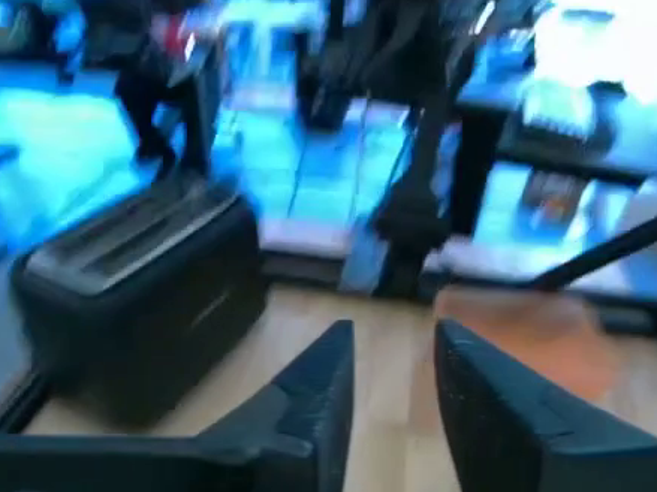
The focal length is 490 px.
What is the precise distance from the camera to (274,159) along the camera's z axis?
2.965 m

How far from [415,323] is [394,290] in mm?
57

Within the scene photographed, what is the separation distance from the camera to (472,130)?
3.086ft

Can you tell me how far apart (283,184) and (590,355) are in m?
2.301

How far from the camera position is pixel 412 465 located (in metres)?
0.464

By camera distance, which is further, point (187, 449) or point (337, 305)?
point (337, 305)

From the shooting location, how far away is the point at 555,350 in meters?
0.530

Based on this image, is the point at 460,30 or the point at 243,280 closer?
the point at 460,30

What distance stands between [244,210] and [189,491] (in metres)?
0.492

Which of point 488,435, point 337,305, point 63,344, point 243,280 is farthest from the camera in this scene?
point 337,305

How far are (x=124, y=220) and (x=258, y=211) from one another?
0.134 meters

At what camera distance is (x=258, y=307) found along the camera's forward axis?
0.577 meters

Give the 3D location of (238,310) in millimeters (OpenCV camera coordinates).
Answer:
(-99, 71, 540)

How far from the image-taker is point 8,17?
2.079 metres

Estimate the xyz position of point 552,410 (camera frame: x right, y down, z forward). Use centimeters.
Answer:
(3.0, 2.2, 6.4)

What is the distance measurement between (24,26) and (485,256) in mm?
2226

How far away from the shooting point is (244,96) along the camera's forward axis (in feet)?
10.269

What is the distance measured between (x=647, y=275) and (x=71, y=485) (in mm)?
823

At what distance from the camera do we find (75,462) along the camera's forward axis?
0.118 ft

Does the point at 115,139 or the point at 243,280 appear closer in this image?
the point at 243,280

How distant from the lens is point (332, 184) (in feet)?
8.881

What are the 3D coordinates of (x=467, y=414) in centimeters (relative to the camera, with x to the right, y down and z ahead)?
(2.4, 2.9, 8.2)

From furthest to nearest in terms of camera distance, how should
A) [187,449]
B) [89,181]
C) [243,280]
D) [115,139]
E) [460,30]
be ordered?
1. [115,139]
2. [89,181]
3. [243,280]
4. [460,30]
5. [187,449]
